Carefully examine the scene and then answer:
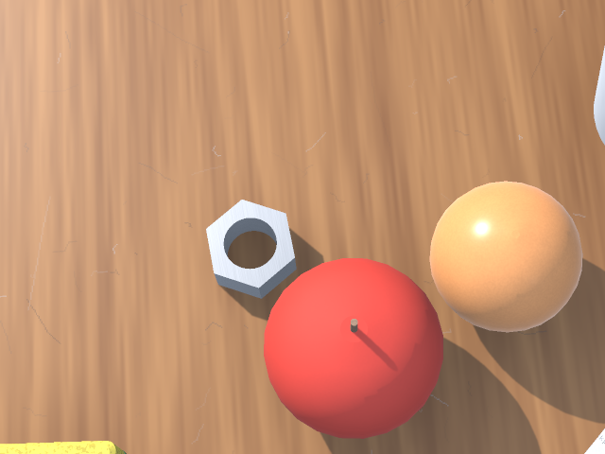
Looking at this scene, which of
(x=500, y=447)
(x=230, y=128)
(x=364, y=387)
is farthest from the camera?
(x=230, y=128)

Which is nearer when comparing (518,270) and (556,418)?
(518,270)

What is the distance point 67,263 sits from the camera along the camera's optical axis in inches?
19.15

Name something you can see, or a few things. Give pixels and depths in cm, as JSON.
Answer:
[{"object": "nut", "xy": [238, 225], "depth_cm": 47.7}]

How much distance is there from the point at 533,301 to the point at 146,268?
15.7 cm

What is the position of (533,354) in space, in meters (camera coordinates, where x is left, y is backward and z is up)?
(-0.090, -0.469, -0.050)

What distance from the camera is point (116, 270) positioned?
1.591 ft

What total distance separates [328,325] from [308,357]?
13mm

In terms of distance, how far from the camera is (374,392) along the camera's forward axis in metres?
0.41

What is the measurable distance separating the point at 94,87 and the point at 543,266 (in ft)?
0.68

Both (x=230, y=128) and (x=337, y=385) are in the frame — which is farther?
(x=230, y=128)

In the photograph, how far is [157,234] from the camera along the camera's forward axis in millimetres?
489

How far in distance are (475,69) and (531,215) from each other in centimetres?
10.0

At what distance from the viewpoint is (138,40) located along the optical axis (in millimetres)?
516

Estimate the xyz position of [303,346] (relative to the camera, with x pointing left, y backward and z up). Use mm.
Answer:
(0, -415, -41)

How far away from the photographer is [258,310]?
47.8cm

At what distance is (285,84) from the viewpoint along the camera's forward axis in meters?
0.51

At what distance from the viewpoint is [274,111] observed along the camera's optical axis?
50.4cm
